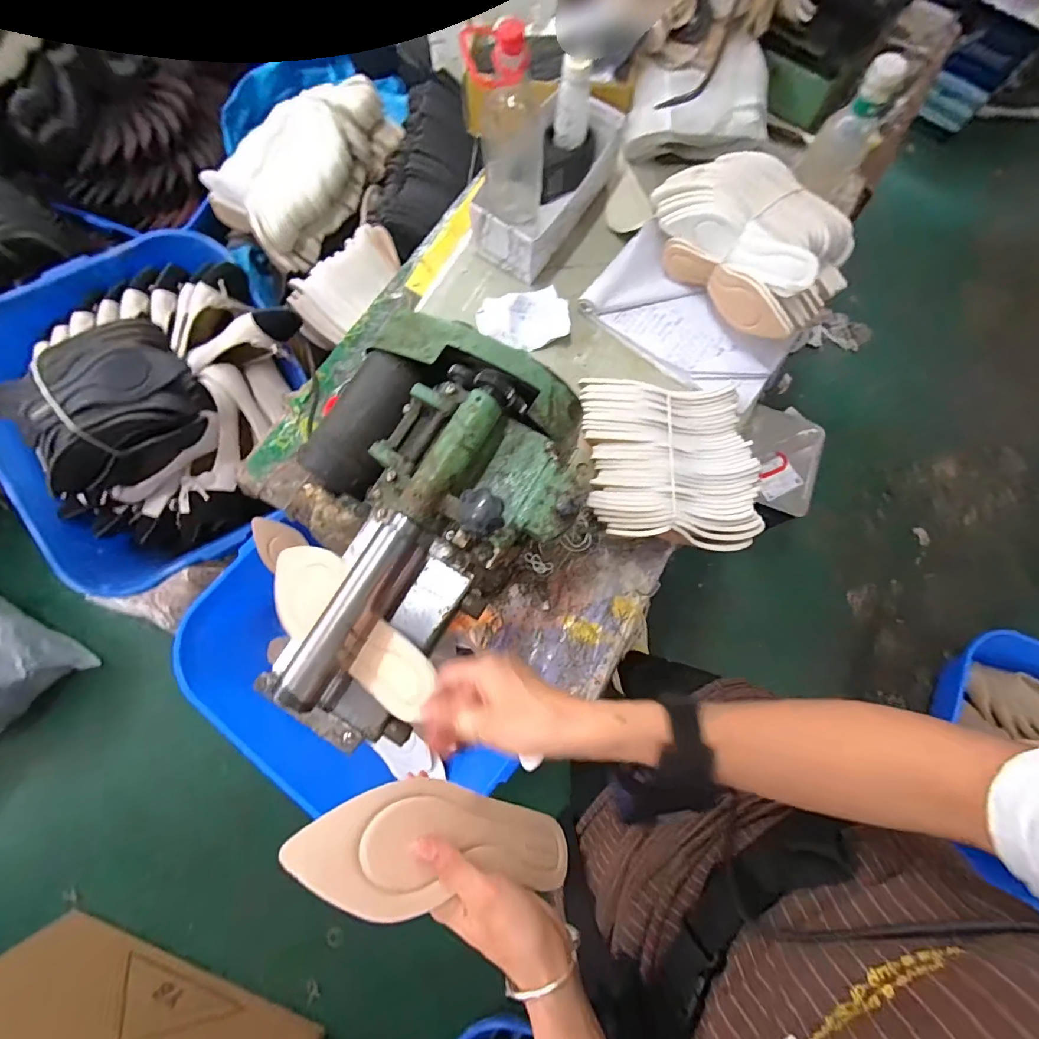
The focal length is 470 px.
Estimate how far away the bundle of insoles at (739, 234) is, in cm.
68.7
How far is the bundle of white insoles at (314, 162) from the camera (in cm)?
98.7
